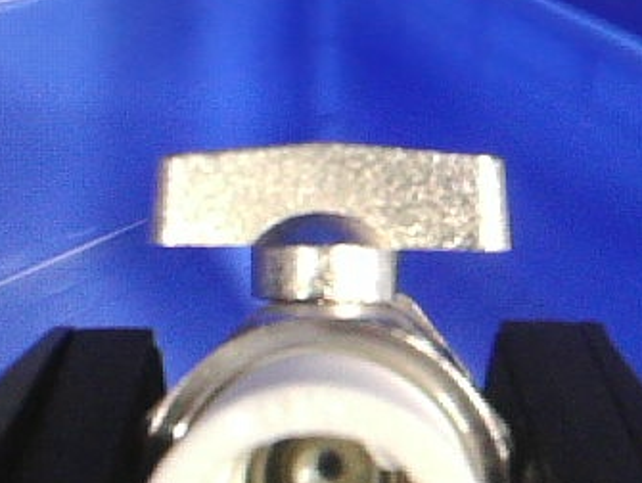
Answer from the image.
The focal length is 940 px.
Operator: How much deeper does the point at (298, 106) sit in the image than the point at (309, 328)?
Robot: 467mm
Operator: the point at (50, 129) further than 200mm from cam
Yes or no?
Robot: yes
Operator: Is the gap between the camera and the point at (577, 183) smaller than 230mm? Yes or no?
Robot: no
